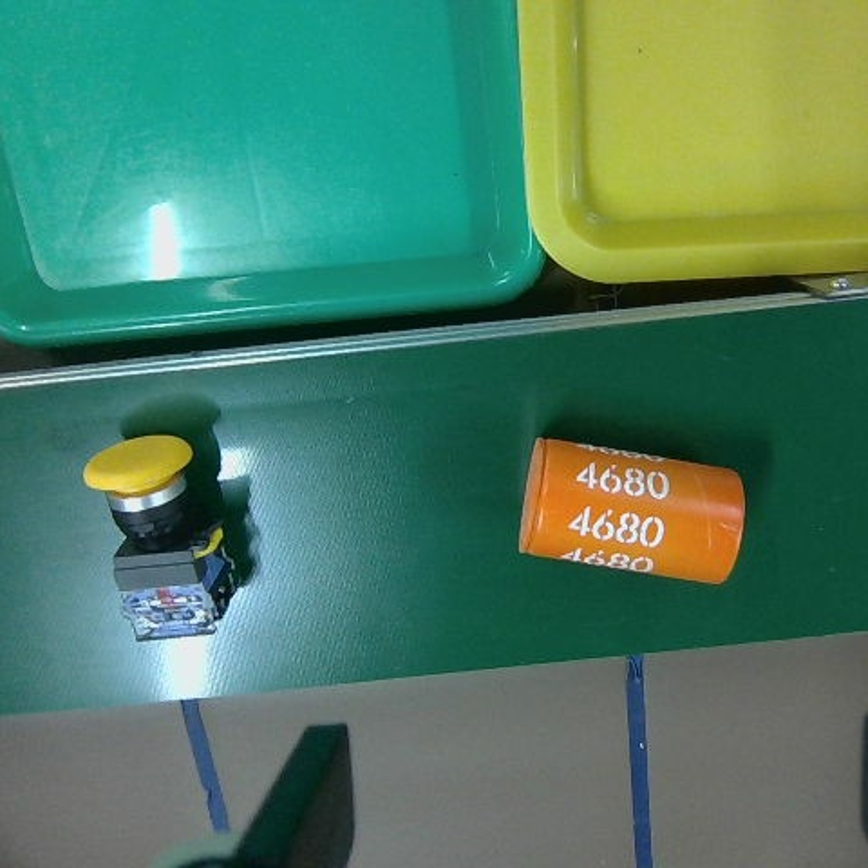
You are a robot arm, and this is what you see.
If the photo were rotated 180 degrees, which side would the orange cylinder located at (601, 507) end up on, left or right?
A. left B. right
A
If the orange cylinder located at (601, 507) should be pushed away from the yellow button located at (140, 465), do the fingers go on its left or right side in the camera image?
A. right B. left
B
